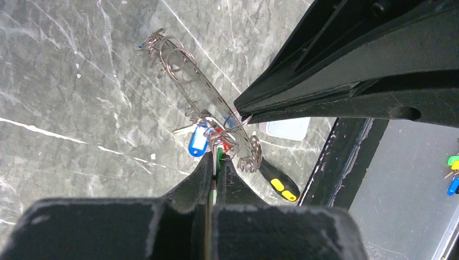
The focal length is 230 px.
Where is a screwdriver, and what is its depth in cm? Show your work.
Pixel: (284, 186)
Endpoints: (272, 186), (284, 173)
Span in pixels = √((284 - 272)² + (186 - 173)²) = 18 px
Real span ≈ 2.7 cm
Depth = focal length · real span / span in pixels = 230 · 2.7 / 18 = 34.5 cm
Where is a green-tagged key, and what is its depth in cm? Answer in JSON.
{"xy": [454, 158], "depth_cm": 53.9}
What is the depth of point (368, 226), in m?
0.477
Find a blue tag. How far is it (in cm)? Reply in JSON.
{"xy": [198, 143], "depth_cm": 31.3}
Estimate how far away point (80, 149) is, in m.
0.264
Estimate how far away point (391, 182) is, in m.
0.474
